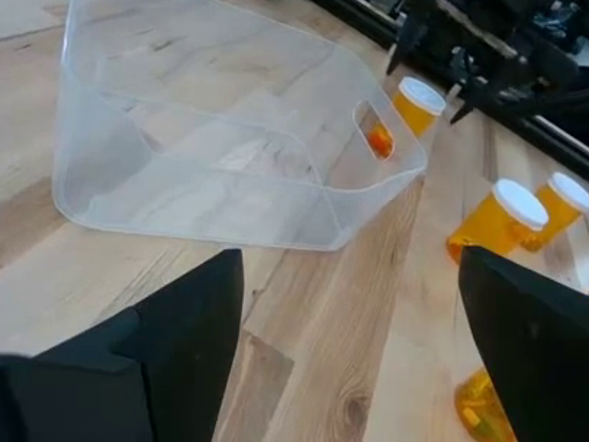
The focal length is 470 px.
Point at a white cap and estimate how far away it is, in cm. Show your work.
Position in the image: (518, 202)
Edges: (497, 181), (543, 227)
Size in the image = sqrt((543 - 497)^2 + (227 - 181)^2) = 65 px
Actual size: about 4.5 cm
Distance = focal length * actual size / size in the image = 470 * 4.5 / 65 = 32.5 cm
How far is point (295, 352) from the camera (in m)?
0.235
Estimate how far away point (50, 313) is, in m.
0.192
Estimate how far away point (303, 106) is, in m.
0.416
